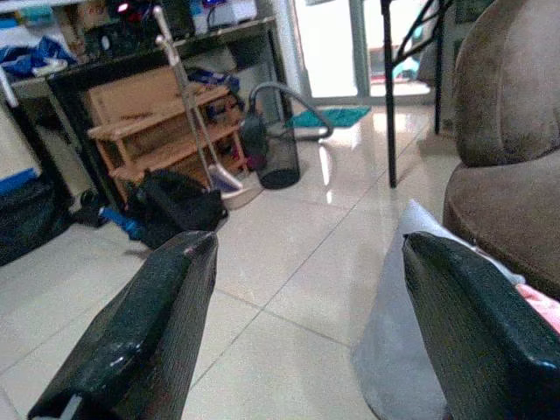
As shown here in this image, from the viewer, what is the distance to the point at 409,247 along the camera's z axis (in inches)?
4.06

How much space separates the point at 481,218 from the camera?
60.1 centimetres

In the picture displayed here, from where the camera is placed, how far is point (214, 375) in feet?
2.859

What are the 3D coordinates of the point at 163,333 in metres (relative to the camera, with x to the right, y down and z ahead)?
(-0.021, 0.021, 0.062)

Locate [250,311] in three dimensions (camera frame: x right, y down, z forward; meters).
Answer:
(-0.094, 0.286, 1.019)

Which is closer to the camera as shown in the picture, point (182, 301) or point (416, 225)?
point (182, 301)

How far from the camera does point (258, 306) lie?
102.9cm

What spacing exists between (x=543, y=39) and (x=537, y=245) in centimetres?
40.7

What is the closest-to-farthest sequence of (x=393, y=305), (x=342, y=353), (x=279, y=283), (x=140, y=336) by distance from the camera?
1. (x=140, y=336)
2. (x=393, y=305)
3. (x=342, y=353)
4. (x=279, y=283)

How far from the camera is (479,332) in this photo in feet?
0.216

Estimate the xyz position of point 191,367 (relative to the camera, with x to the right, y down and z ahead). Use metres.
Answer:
(-0.021, 0.036, 0.082)

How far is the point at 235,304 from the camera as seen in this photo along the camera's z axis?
1.055 metres

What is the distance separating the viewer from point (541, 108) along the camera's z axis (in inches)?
26.14

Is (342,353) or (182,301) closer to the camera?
(182,301)

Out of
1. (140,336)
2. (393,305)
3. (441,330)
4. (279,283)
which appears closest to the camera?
(140,336)

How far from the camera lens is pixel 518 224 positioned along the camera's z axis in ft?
1.798

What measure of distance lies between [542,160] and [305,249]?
2.340 ft

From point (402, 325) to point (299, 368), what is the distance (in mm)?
335

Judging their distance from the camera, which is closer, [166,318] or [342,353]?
[166,318]

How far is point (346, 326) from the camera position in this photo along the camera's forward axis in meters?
0.907

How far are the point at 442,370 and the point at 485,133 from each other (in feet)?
2.324

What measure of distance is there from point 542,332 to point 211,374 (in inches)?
36.55

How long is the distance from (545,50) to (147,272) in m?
0.831
